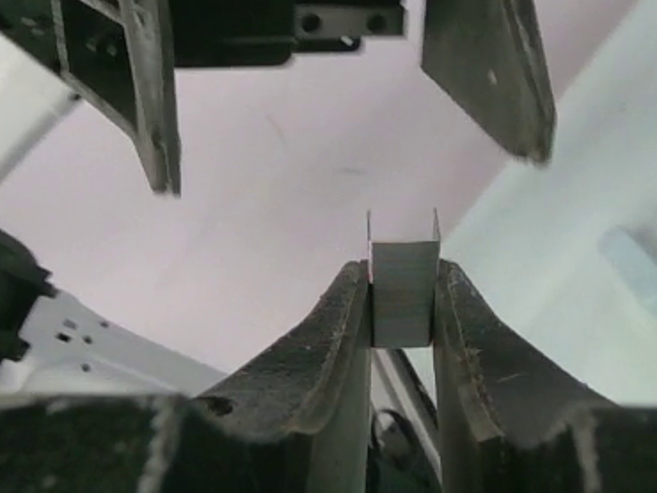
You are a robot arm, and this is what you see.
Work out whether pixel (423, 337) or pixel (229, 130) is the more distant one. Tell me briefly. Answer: Pixel (229, 130) sits farther back.
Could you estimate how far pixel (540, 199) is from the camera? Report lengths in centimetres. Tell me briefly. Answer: 66.8 cm, roughly.
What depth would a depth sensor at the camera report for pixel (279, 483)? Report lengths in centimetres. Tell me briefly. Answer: 5.0 cm from the camera.
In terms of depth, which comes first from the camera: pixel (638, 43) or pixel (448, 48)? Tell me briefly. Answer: Pixel (448, 48) is closer.
